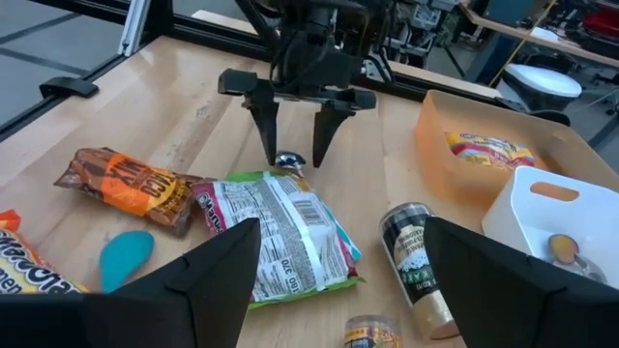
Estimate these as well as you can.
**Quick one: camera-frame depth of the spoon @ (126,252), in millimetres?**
251 millimetres

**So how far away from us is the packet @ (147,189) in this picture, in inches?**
11.3 inches

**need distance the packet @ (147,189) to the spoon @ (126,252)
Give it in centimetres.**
6.2 centimetres

